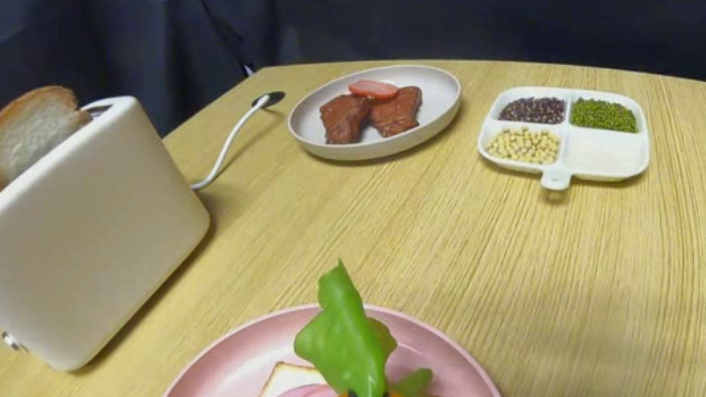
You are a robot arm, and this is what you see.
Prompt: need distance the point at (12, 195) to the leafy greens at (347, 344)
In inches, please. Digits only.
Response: 9.8

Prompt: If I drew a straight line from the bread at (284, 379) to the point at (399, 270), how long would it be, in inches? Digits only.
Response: 4.9

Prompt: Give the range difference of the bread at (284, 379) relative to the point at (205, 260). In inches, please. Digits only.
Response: -6.2

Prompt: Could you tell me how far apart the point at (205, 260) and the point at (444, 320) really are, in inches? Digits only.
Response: 9.1

